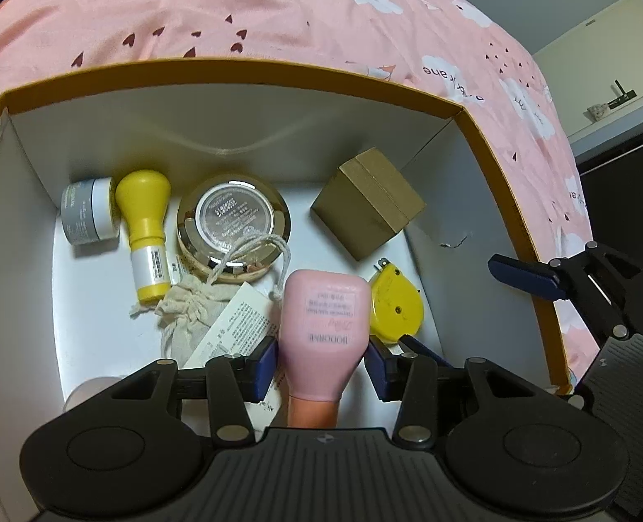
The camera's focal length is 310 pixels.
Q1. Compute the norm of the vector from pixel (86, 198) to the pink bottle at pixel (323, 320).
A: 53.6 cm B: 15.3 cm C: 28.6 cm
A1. B

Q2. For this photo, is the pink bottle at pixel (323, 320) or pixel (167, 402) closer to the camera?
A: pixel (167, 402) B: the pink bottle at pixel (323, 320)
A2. A

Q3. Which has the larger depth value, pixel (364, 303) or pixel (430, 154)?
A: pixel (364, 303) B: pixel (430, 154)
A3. B

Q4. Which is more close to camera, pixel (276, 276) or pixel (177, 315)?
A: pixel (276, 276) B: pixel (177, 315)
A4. B

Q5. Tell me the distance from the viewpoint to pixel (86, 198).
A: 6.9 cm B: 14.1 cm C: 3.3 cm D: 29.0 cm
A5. B

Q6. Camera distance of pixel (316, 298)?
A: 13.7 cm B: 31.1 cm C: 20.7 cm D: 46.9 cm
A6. A

